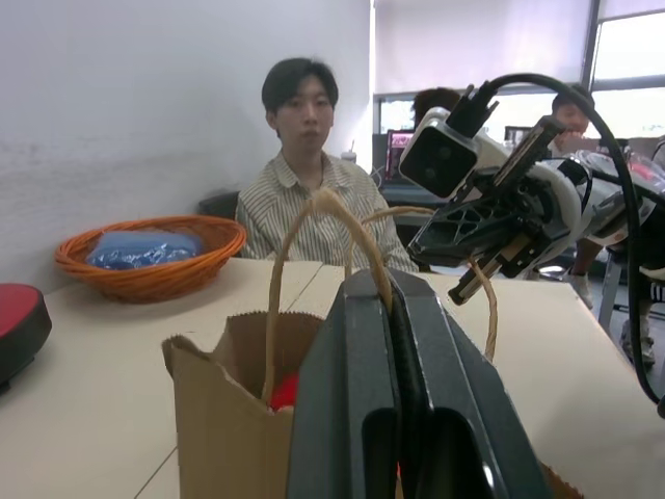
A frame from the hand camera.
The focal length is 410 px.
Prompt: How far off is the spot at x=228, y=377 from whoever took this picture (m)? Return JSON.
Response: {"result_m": 0.176}

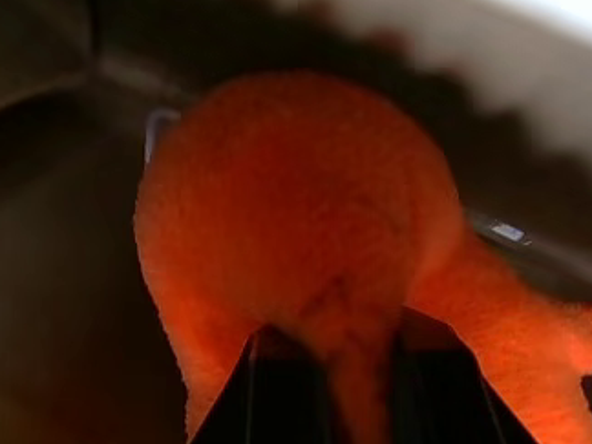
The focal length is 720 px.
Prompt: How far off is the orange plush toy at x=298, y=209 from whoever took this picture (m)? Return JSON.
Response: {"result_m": 0.092}

